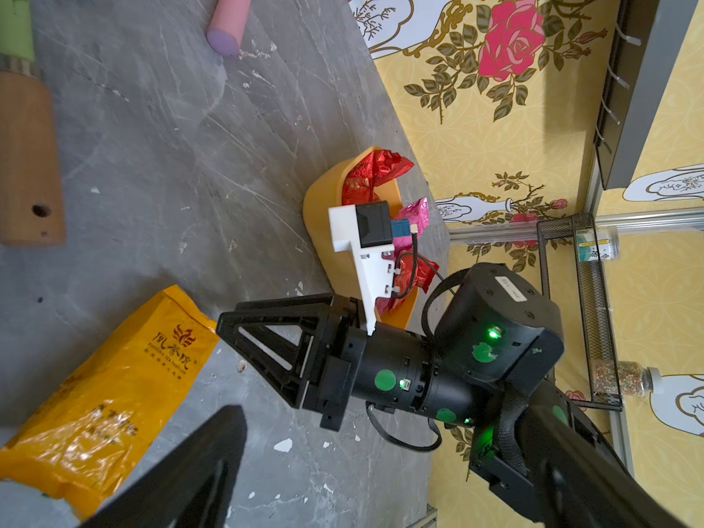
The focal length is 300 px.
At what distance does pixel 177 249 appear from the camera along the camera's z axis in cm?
24.0

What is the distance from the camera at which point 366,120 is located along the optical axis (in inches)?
19.63

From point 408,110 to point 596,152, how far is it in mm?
394

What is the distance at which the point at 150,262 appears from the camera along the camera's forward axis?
22.5cm

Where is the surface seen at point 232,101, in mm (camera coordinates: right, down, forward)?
(-110, -143, 284)

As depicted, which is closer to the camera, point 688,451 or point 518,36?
point 518,36

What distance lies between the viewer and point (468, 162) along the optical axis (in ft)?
2.395

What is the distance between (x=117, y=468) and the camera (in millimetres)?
175

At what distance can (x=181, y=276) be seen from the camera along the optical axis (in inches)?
9.56

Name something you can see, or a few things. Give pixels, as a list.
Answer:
- storage box (320, 210)

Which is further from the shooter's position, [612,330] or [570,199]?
[570,199]

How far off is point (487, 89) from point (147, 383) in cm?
66.6

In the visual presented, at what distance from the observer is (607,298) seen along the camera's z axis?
26.29 inches

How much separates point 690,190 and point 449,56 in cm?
68.3

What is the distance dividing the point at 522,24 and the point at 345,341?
0.566 metres

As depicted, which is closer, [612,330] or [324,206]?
[324,206]

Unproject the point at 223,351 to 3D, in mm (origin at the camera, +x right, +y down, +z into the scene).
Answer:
(-110, 71, 271)

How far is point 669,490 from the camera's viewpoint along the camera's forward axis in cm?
54.6
